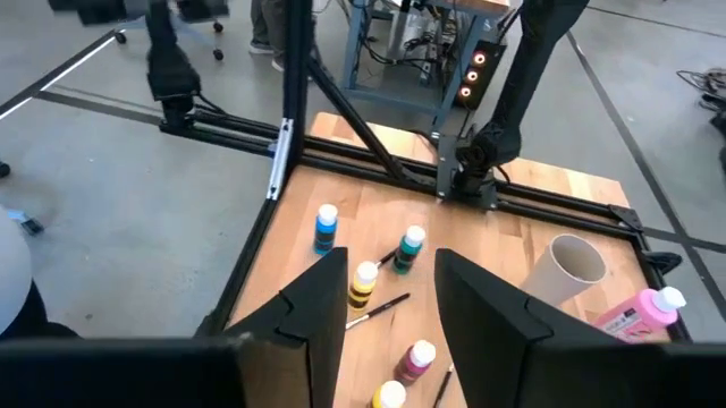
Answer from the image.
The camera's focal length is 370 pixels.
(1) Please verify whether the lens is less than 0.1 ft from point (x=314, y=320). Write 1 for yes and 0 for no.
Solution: 0
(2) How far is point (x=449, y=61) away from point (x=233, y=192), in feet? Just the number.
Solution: 5.1
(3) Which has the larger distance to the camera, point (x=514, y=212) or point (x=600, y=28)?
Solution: point (x=600, y=28)
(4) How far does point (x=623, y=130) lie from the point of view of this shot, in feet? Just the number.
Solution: 8.9
